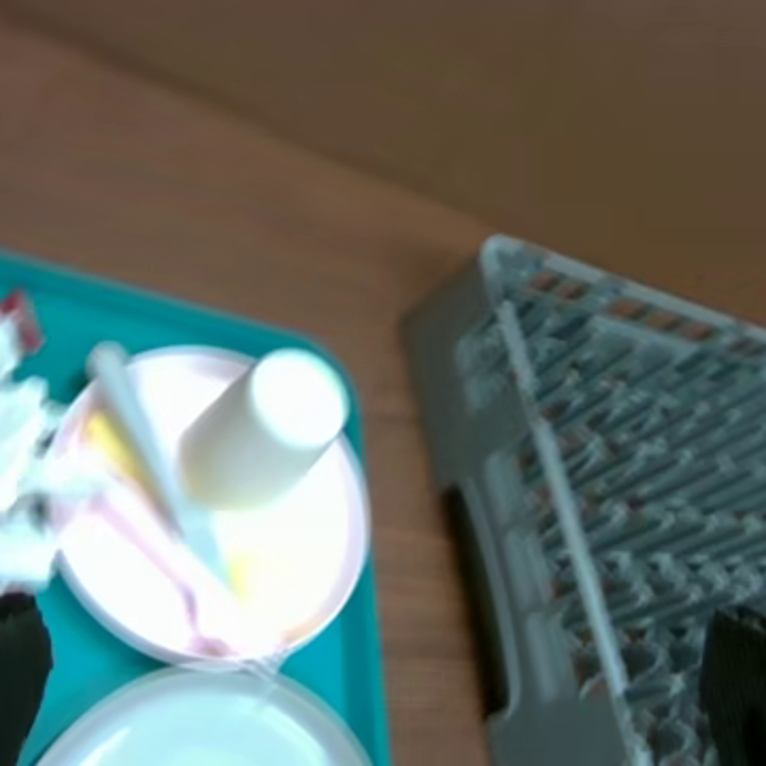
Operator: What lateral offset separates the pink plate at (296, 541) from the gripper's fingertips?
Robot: 47 mm to the left to line up with the pink plate at (296, 541).
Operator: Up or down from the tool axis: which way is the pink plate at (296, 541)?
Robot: To aim directly at the pink plate at (296, 541), the end effector must shift, in its own frame, down.
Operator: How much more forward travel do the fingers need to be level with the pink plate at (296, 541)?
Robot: Close to 254 mm.
